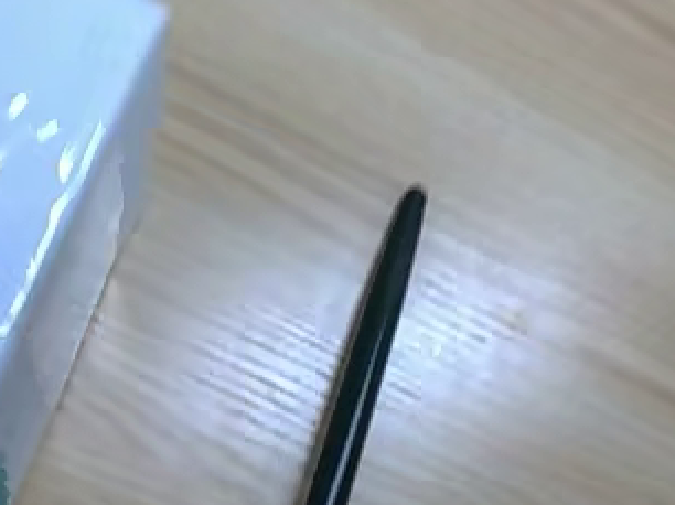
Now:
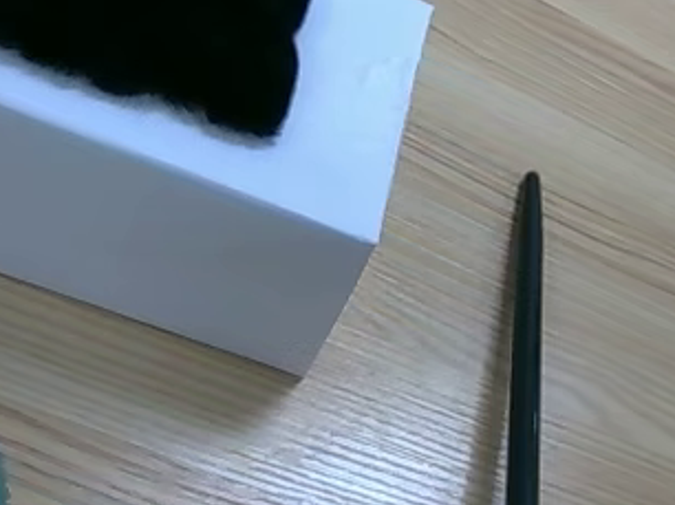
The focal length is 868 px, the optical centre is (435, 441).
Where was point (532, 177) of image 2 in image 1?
[415, 198]
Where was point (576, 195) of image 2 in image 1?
[482, 213]
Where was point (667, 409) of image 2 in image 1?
out of view
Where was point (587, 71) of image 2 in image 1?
[545, 8]
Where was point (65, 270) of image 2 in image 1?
out of view
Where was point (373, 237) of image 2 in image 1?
out of view
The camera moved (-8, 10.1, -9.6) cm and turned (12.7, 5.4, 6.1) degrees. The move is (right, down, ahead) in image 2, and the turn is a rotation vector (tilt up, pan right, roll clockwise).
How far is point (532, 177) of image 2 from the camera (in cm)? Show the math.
Same point in image 1: (415, 198)
Lens distortion: small
With the camera's turn undone = (415, 198) rotated by (-12.7, -5.4, -6.1) degrees = (320, 403)
Parallax in y = 403 − 177 = 226 px
Pixels from centre = 403 − 441 = -38 px
Depth = (focal length × move down − pixels from centre × move ahead) / parallax = (868 × 10.1 − (-38) × (-9.6)) / 226 = (8766.8 − 364.8) / 226 = 8402 / 226 = 37.2 cm
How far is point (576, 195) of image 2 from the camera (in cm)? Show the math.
Same point in image 1: (482, 213)
Lens distortion: small
With the camera's turn undone = (482, 213) rotated by (-12.7, -5.4, -6.1) degrees = (386, 411)
Parallax in y = 411 − 195 = 216 px
Pixels from centre = 411 − 441 = -30 px
Depth = (focal length × move down − pixels from centre × move ahead) / parallax = (868 × 10.1 − (-30) × (-9.6)) / 216 = (8766.8 − 288) / 216 = 8478.8 / 216 = 39.3 cm
